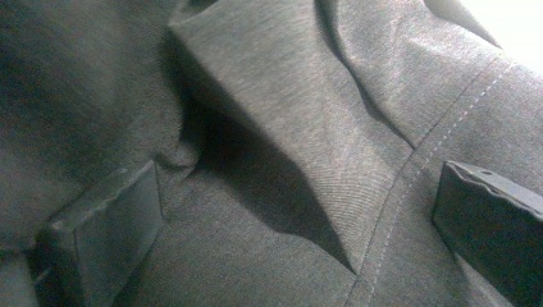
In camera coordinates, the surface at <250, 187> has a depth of 3.8 inches.
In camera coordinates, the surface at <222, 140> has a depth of 4.0 inches.
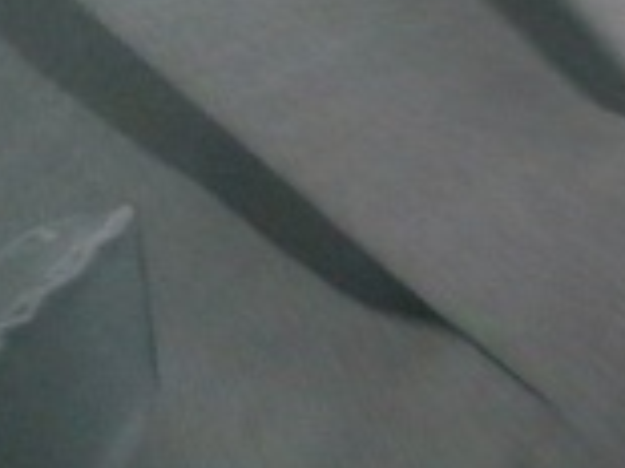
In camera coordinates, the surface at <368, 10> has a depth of 9.0 inches.
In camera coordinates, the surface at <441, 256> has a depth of 8.1 inches.
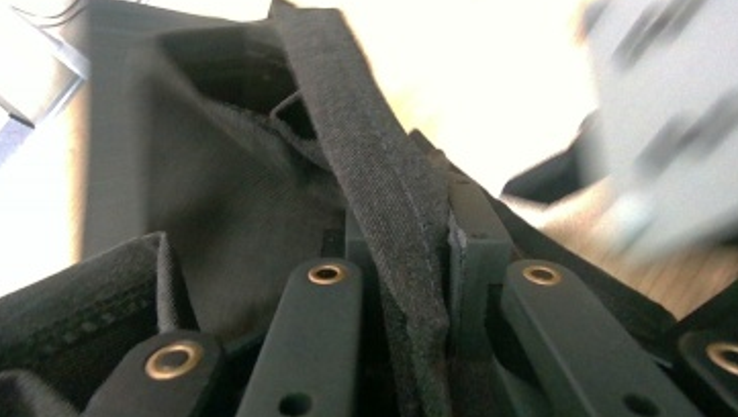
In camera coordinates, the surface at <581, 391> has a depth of 2.0 inches.
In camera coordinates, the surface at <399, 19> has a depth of 11.9 inches.
